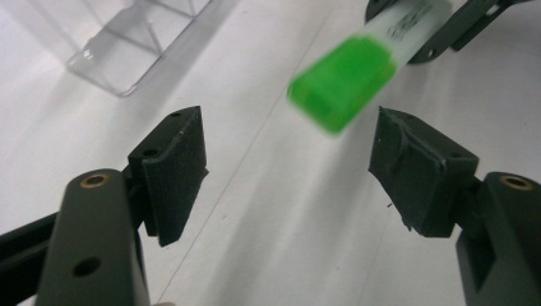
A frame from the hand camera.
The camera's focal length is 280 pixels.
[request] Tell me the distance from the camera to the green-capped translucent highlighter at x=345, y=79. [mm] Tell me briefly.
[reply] About 100 millimetres from the camera.
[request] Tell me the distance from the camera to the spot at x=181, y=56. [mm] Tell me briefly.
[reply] About 204 millimetres from the camera.
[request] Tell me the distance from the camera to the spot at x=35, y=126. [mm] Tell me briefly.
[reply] About 182 millimetres from the camera.
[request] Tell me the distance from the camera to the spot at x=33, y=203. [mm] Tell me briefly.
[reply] About 162 millimetres from the camera.
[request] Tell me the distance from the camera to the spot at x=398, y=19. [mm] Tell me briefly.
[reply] About 122 millimetres from the camera.
